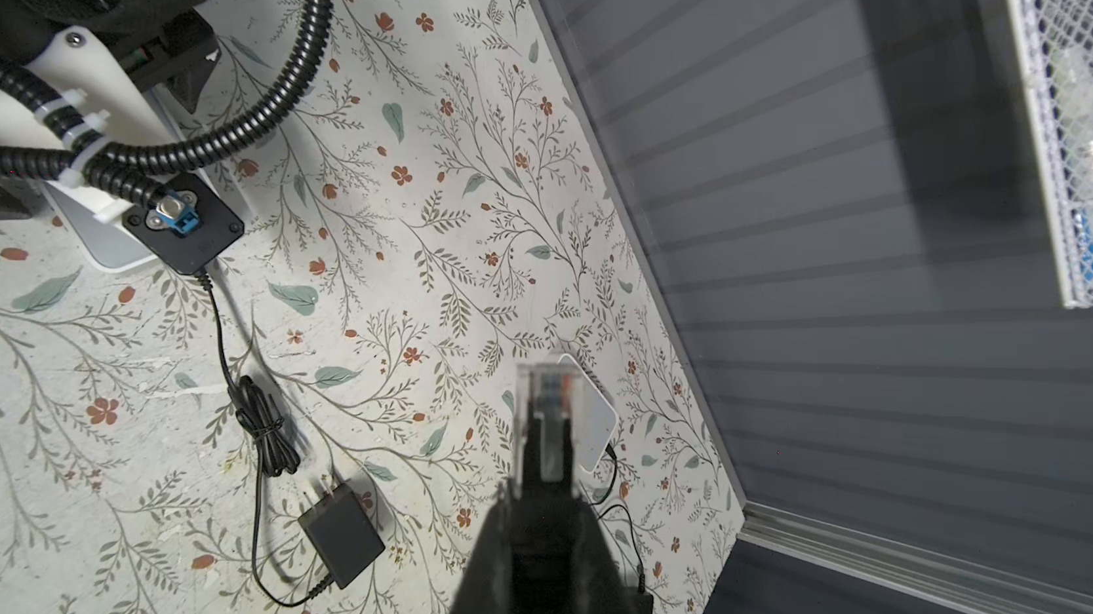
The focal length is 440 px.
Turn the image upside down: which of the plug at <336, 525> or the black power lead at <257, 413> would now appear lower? the black power lead
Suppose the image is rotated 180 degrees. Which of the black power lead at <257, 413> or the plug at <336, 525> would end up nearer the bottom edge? the black power lead
